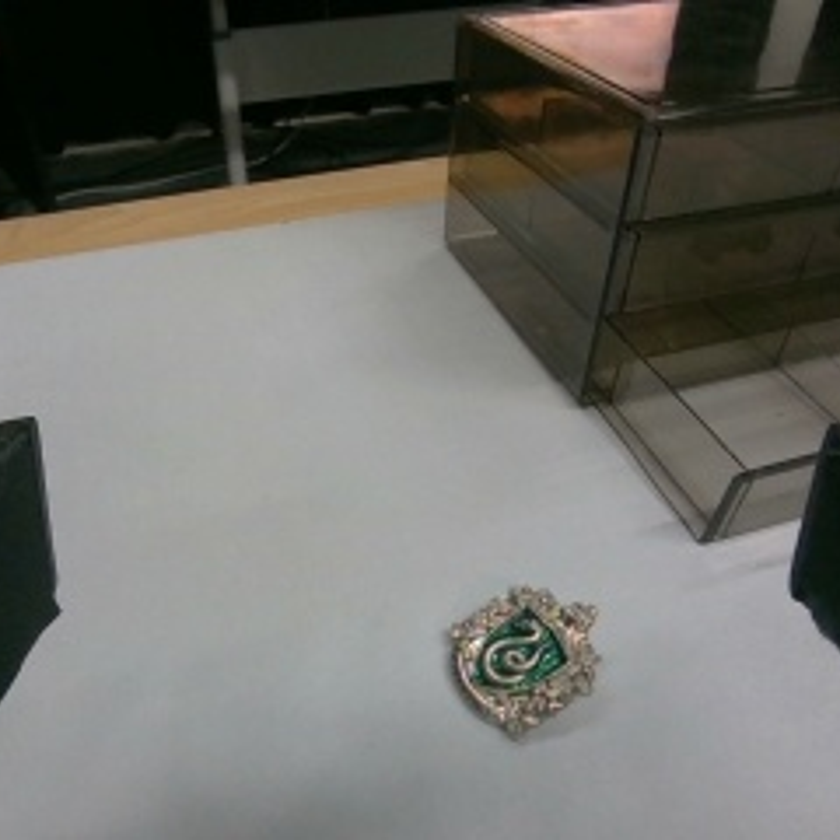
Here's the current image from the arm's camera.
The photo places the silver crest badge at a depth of 0.19 metres.
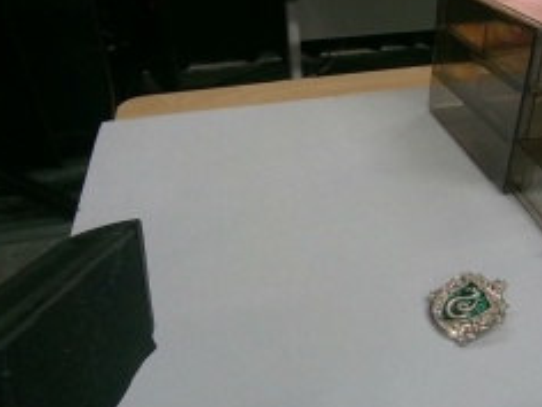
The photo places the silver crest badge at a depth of 0.24 metres.
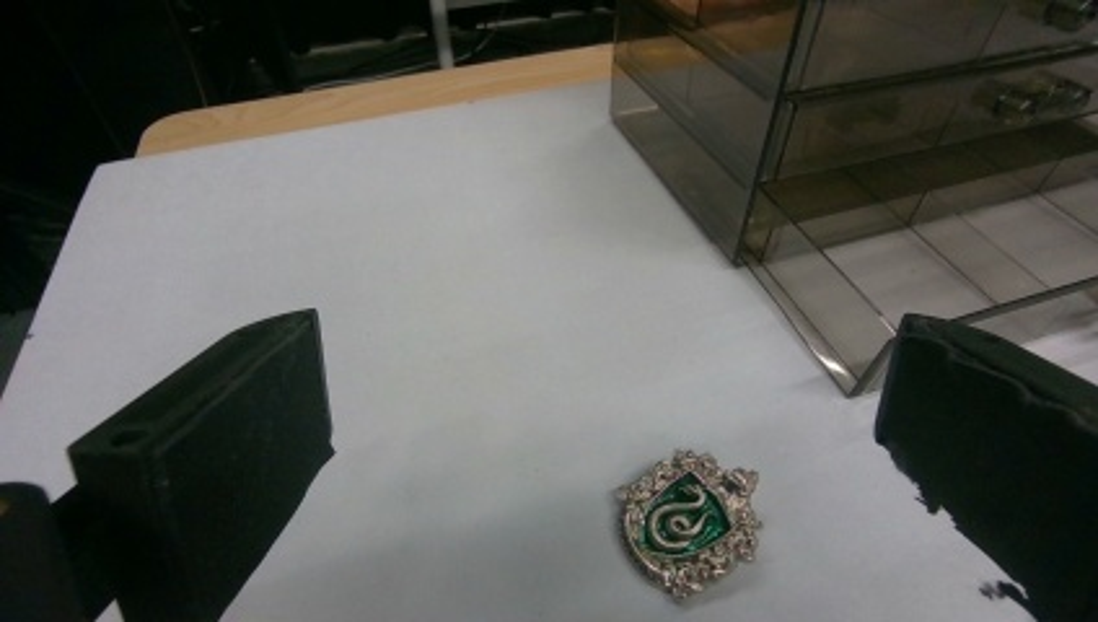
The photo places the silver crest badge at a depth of 0.15 metres.
